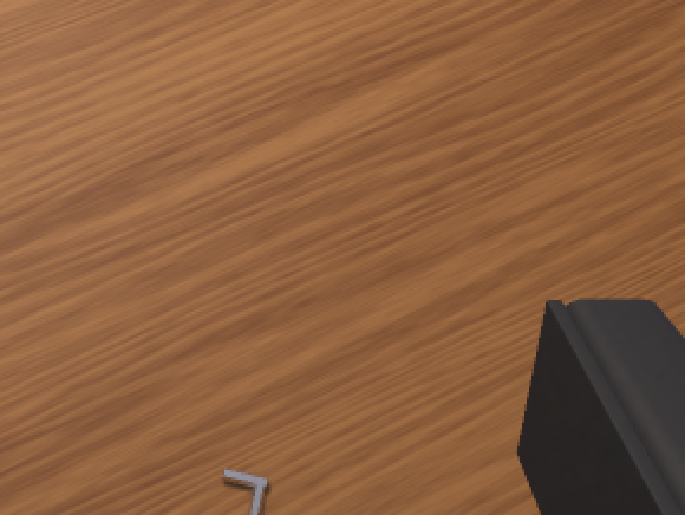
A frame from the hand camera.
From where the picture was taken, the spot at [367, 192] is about 14.8 in away.
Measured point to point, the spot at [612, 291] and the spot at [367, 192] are 3.7 in apart.
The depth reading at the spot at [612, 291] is 14.9 in.
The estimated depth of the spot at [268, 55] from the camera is 15.4 in.
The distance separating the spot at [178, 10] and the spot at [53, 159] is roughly 3.2 in.
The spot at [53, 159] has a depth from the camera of 14.1 in.
